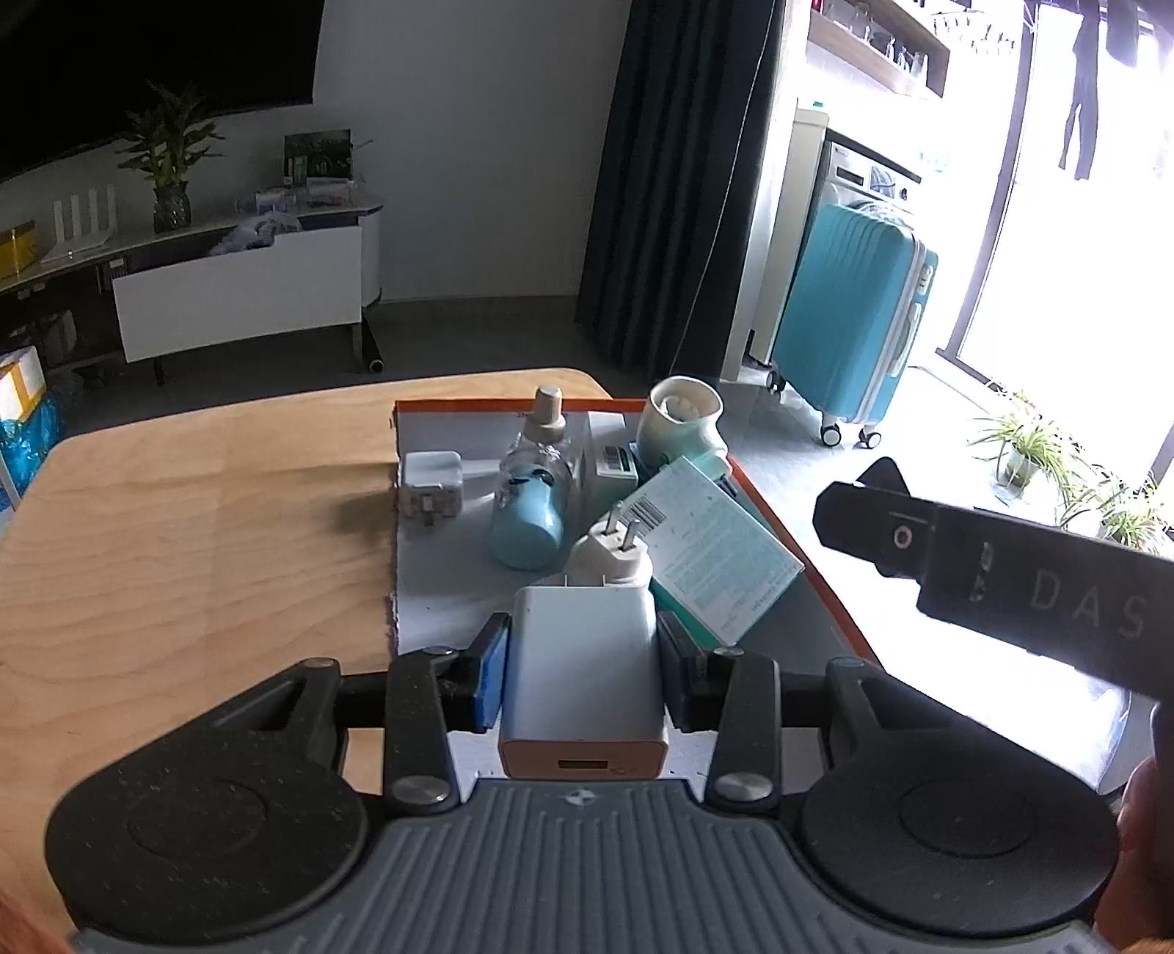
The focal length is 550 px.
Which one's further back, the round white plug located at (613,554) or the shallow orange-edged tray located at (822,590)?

the shallow orange-edged tray

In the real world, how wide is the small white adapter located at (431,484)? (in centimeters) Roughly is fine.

about 4 cm

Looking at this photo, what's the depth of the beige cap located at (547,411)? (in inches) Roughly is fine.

about 14 in

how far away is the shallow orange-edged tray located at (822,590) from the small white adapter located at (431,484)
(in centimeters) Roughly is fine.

about 24 cm

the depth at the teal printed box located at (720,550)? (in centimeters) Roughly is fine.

about 29 cm

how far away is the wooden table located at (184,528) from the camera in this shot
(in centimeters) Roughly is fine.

about 30 cm

